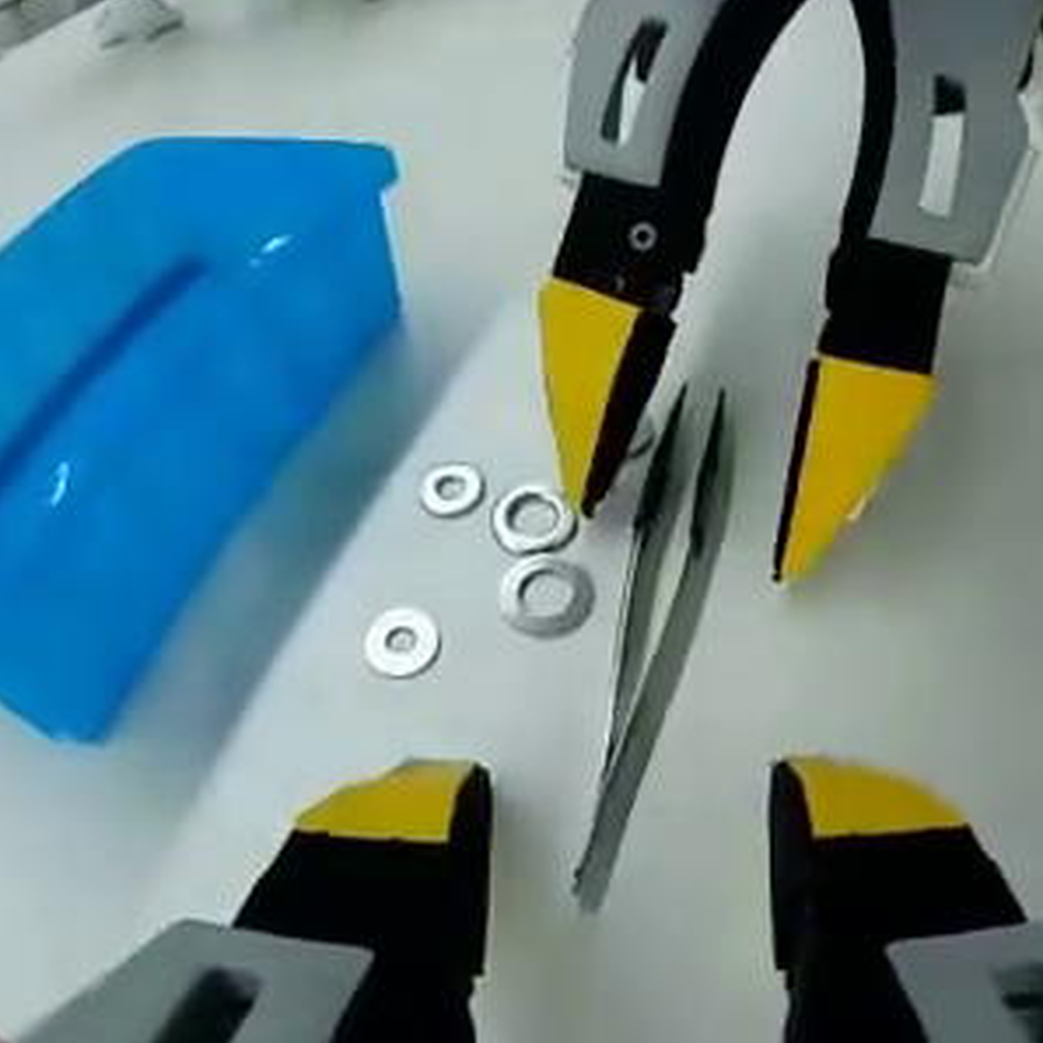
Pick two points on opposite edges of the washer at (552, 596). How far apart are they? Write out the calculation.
True size ≈ 1.9 cm
Endpoints: (502, 596), (593, 596)
Apparent size = 593 - 502 = 91 px
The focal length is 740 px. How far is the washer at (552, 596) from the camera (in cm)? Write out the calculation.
Depth = focal length × true size / apparent size = 740 × 1.9 / 91 = 15.5 cm
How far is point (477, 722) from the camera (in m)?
0.134
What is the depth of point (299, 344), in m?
0.169
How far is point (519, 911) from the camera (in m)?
0.109
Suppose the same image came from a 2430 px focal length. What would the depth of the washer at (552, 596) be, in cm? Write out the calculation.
Depth = focal length × true size / apparent size = 2430 × 1.9 / 91 = 50.7 cm
